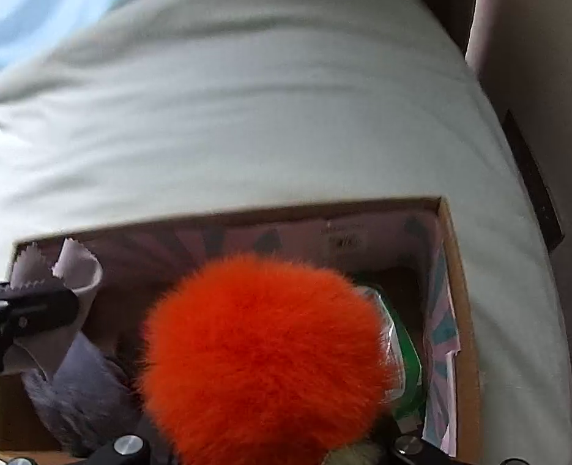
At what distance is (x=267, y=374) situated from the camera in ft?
0.242

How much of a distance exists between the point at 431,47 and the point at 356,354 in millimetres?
424

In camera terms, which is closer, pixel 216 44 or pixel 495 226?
pixel 495 226

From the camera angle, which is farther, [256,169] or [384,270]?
[256,169]

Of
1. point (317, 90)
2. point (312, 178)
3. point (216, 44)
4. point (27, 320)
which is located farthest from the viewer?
point (216, 44)

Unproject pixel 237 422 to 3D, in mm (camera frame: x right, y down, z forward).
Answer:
(-10, 38, 69)

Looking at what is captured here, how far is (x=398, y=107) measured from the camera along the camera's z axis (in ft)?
1.162

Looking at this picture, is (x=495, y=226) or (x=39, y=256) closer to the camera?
(x=39, y=256)

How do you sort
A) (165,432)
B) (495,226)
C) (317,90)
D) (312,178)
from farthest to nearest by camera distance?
(317,90), (312,178), (495,226), (165,432)

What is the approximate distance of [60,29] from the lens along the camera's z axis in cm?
75.8

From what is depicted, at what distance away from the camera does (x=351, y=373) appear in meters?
0.078

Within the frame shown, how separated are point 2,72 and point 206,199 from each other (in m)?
0.568

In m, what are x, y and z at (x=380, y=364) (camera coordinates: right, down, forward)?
(0.023, 0.031, 0.084)

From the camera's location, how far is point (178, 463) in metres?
0.069

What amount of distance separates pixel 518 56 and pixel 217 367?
642 millimetres

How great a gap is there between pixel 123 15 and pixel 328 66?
34.6 cm

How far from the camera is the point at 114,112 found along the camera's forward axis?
42.8cm

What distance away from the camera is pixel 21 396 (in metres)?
0.211

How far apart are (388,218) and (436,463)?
6.35 inches

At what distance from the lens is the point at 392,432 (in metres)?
0.082

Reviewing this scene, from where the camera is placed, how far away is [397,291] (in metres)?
0.266

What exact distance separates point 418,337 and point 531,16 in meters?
0.508

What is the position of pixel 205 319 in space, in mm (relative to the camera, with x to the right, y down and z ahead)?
(-18, 20, 83)
